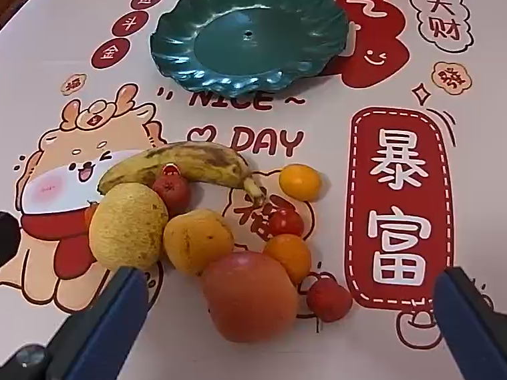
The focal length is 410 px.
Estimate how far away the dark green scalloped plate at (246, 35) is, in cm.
49.5
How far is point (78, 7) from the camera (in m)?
0.591
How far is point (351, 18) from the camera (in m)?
0.515
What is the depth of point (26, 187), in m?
0.377
